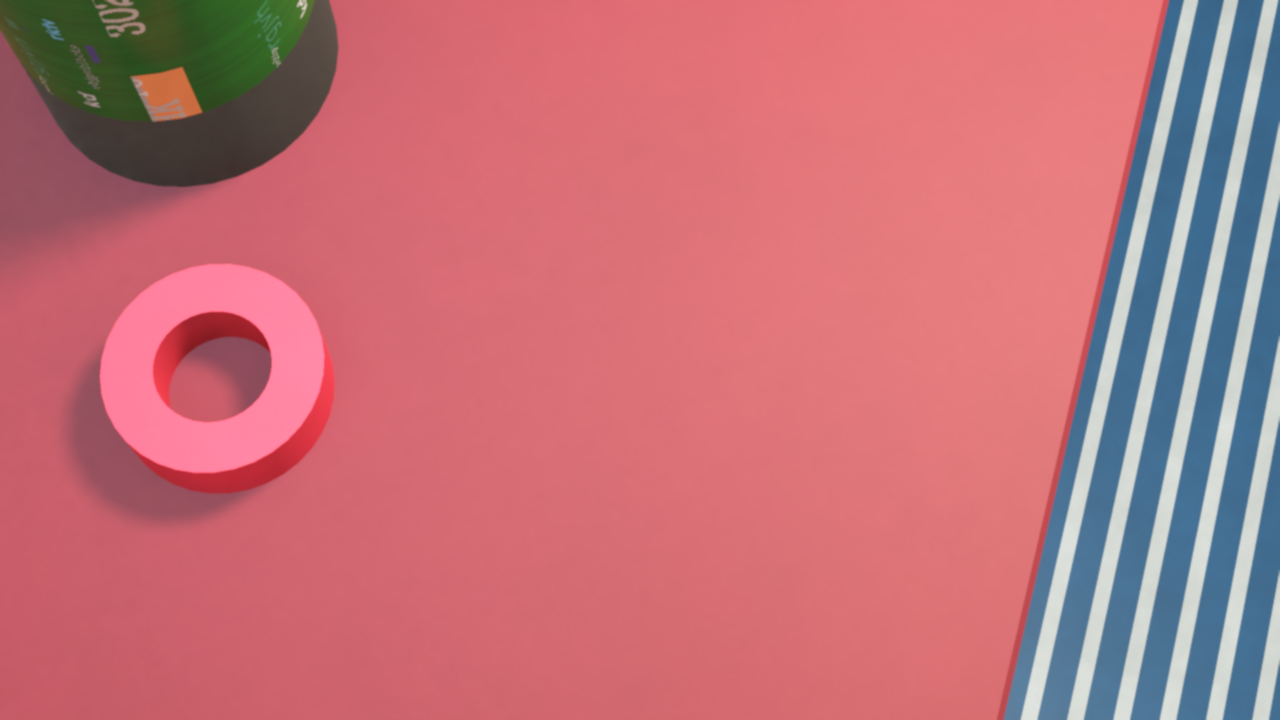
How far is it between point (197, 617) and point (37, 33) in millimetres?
157

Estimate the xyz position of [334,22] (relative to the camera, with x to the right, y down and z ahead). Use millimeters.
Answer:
(-91, -100, 561)

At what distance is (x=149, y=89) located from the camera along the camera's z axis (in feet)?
1.620

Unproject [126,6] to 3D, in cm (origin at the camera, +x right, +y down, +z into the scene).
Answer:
(-12.4, -8.6, 45.7)

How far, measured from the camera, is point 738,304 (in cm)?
53.5

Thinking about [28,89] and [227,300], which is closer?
[227,300]

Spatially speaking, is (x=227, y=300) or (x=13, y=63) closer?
(x=227, y=300)

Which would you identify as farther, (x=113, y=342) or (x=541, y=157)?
(x=541, y=157)

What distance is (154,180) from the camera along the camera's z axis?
544 millimetres

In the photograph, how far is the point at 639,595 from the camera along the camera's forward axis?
504 millimetres

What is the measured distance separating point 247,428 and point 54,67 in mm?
106

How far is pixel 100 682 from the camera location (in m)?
0.495

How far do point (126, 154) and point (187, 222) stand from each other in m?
0.026

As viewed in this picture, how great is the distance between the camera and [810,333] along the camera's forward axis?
0.531 metres

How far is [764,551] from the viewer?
509 millimetres

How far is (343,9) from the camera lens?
568 mm

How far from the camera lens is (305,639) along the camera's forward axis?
500 mm

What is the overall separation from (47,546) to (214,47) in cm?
14.2

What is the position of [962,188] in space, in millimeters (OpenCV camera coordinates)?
(94, -50, 548)

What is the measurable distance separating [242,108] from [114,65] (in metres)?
0.045

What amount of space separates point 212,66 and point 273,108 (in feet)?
0.123
